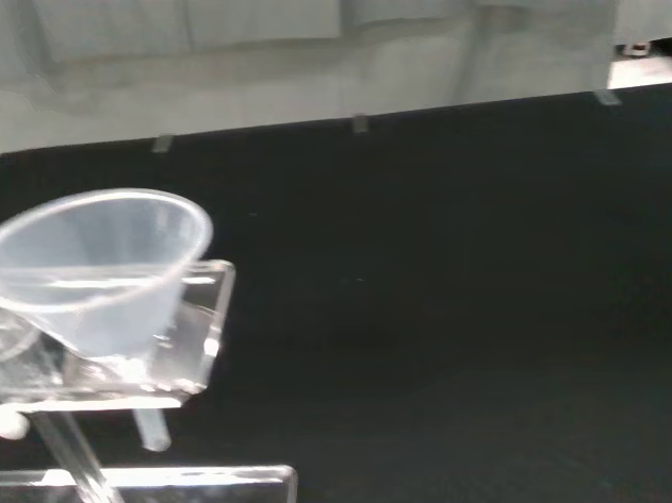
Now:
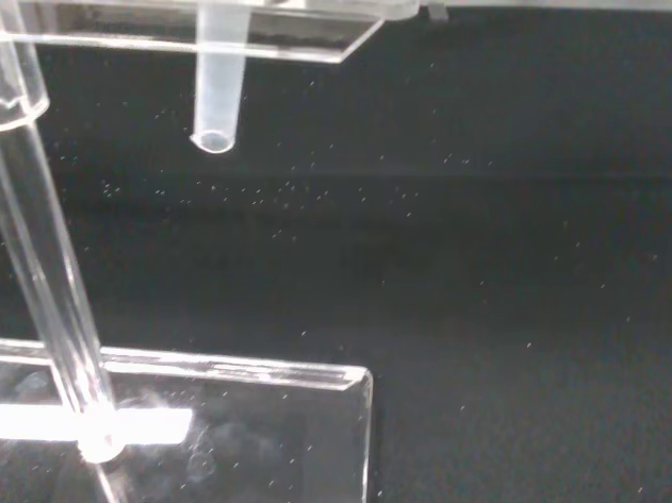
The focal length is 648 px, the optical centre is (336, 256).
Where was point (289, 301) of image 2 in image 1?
[245, 415]
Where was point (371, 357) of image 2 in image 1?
[298, 454]
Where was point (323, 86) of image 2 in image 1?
[281, 208]
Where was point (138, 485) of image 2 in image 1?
out of view
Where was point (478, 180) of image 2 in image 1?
[392, 286]
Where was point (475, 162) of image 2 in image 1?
[392, 269]
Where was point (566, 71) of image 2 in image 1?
[478, 162]
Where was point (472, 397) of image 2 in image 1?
[364, 477]
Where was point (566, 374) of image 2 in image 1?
[430, 452]
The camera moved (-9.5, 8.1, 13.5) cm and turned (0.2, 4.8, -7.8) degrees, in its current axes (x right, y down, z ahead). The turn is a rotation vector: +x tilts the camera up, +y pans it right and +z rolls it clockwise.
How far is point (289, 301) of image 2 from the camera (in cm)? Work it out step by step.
Same point in image 1: (245, 415)
Lens distortion: small
Without the rotation = (245, 415) rotated by (-0.2, -4.8, 7.8) degrees = (167, 402)
Shift in x = 167 − 289 = -122 px
Pixels from centre = 167 − 336 = -169 px
Depth = (focal length × move right − pixels from centre × move ahead) ÷ shift = (648 × (-9.5) − (-169) × 13.5) ÷ (-122) = (-6156 − (-2281.5)) ÷ (-122) = -3874.5 ÷ (-122) = 31.8 cm
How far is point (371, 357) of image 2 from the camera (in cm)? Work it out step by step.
Same point in image 1: (298, 454)
Lens distortion: small
Without the rotation = (298, 454) rotated by (-0.2, -4.8, 7.8) degrees = (216, 448)
Shift in x = 216 − 371 = -155 px
Pixels from centre = 216 − 336 = -120 px
Depth = (focal length × move right − pixels from centre × move ahead) ÷ shift = (648 × (-9.5) − (-120) × 13.5) ÷ (-155) = (-6156 − (-1620)) ÷ (-155) = -4536 ÷ (-155) = 29.3 cm
